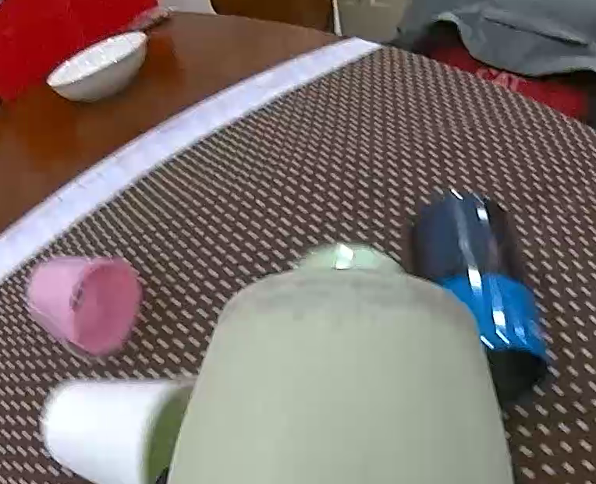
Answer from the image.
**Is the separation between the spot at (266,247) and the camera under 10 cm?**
no

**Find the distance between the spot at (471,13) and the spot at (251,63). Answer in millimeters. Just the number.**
370

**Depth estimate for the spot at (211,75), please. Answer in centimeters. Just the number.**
63.4

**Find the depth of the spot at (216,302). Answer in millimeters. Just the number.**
331

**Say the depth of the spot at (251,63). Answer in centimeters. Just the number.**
63.5

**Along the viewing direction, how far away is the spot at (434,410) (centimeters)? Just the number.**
7.8

